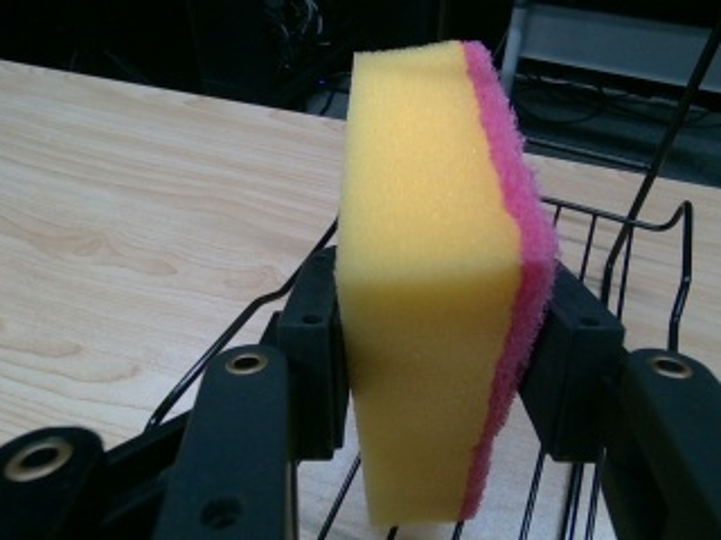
What's the depth of the sponge at <435, 280> in this frame? Tell me briefly. Answer: Seen from the camera, the sponge at <435, 280> lies at a depth of 59 millimeters.
Relative to the camera, is point <23, 352> nearer than point <641, 73>? Reply YES or NO. Answer: YES
Order point <442, 356> and point <230, 59> by distance to the camera: which is closest? Tell me briefly. Answer: Comparing point <442, 356> and point <230, 59>, the smaller distance from the camera belongs to point <442, 356>.
How much more depth does point <219, 115> have than point <492, 325>? Tell me briefly. Answer: The depth gap between point <492, 325> and the farther point <219, 115> is 323 millimeters.
I'd like the distance from the camera to point <143, 412>. Tell me briefly. Answer: Point <143, 412> is at a depth of 209 millimeters.
In three-dimensional space, how far apart are point <230, 59> and the sponge at <435, 280>? Tell me briefly. Answer: Straight-line distance, point <230, 59> to the sponge at <435, 280>: 1540 millimeters.
